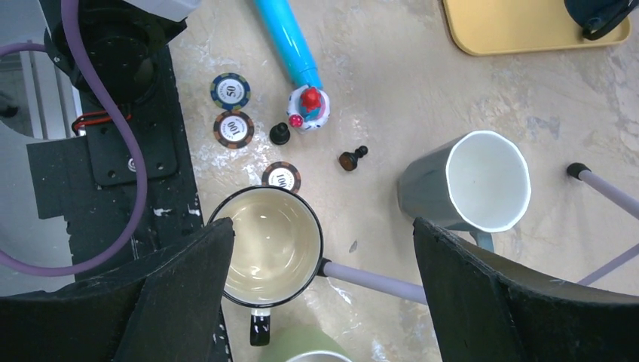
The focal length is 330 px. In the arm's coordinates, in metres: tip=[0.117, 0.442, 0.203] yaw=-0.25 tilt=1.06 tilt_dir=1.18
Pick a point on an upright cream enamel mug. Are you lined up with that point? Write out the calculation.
Upright cream enamel mug: pixel (267, 244)
Where the gripper would land, going straight down: (276, 254)
Offset right in the image ≈ -0.009 m
Offset up in the image ≈ 0.009 m
Image right, in the arm's axes = (cos(yaw), sin(yaw)) = (cos(-0.25), sin(-0.25)) = (0.969, -0.247)
Image up, in the arm's axes = (-sin(yaw), cos(yaw)) = (0.247, 0.969)
Move = offset right * image right + offset up * image up = -0.009 * (0.969, -0.247) + 0.009 * (0.247, 0.969) = (-0.006, 0.011) m
New position = tip + move = (0.117, 0.442) + (-0.006, 0.011) = (0.111, 0.453) m
Length of the move = sqrt((-0.006)^2 + 0.011^2) = 0.013 m
Lined up (within 0.02 m)? 0.013 < 0.02, so yes
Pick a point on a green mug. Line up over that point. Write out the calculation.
Green mug: pixel (316, 348)
Where the gripper would land, going straight down: (276, 254)
Offset right in the image ≈ 0.021 m
Offset up in the image ≈ -0.068 m
Image right, in the arm's axes = (cos(yaw), sin(yaw)) = (cos(-0.25), sin(-0.25)) = (0.969, -0.247)
Image up, in the arm's axes = (-sin(yaw), cos(yaw)) = (0.247, 0.969)
Move = offset right * image right + offset up * image up = 0.021 * (0.969, -0.247) + (-0.068) * (0.247, 0.969) = (0.004, -0.071) m
New position = tip + move = (0.117, 0.442) + (0.004, -0.071) = (0.121, 0.371) m
Length of the move = sqrt(0.004^2 + (-0.071)^2) = 0.071 m
Lined up to begin with (within 0.02 m)? 0.071 >= 0.02, so no
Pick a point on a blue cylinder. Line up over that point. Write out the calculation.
Blue cylinder: pixel (286, 38)
Where the gripper would land, going straight down: (276, 254)
Offset right in the image ≈ -0.001 m
Offset up in the image ≈ 0.210 m
Image right, in the arm's axes = (cos(yaw), sin(yaw)) = (cos(-0.25), sin(-0.25)) = (0.969, -0.247)
Image up, in the arm's axes = (-sin(yaw), cos(yaw)) = (0.247, 0.969)
Move = offset right * image right + offset up * image up = -0.001 * (0.969, -0.247) + 0.210 * (0.247, 0.969) = (0.051, 0.204) m
New position = tip + move = (0.117, 0.442) + (0.051, 0.204) = (0.168, 0.646) m
Length of the move = sqrt(0.051^2 + 0.204^2) = 0.210 m
Lined up to begin with (within 0.02 m)? 0.210 >= 0.02, so no
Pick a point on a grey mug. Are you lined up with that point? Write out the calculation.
Grey mug: pixel (470, 182)
Where the gripper would land, going straight down: (276, 254)
Offset right in the image ≈ 0.178 m
Offset up in the image ≈ 0.067 m
Image right, in the arm's axes = (cos(yaw), sin(yaw)) = (cos(-0.25), sin(-0.25)) = (0.969, -0.247)
Image up, in the arm's axes = (-sin(yaw), cos(yaw)) = (0.247, 0.969)
Move = offset right * image right + offset up * image up = 0.178 * (0.969, -0.247) + 0.067 * (0.247, 0.969) = (0.189, 0.021) m
New position = tip + move = (0.117, 0.442) + (0.189, 0.021) = (0.306, 0.463) m
Length of the move = sqrt(0.189^2 + 0.021^2) = 0.190 m
Lined up (within 0.02 m)? 0.190 >= 0.02, so no
